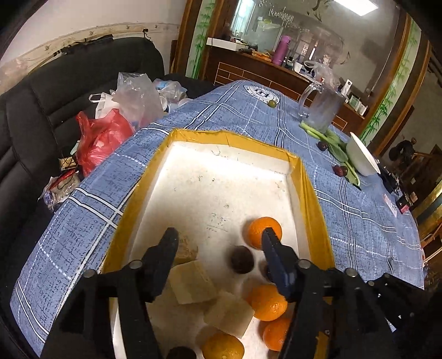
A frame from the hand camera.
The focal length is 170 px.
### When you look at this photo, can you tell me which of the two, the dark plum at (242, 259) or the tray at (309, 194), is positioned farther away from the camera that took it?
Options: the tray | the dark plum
the tray

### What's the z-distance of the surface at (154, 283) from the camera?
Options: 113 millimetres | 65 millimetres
65 millimetres

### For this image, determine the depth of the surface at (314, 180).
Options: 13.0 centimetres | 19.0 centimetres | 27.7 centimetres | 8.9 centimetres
27.7 centimetres

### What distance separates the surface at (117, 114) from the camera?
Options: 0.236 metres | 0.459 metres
0.459 metres

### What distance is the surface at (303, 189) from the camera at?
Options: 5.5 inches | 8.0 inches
8.0 inches

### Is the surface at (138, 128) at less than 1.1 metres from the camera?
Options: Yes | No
Yes

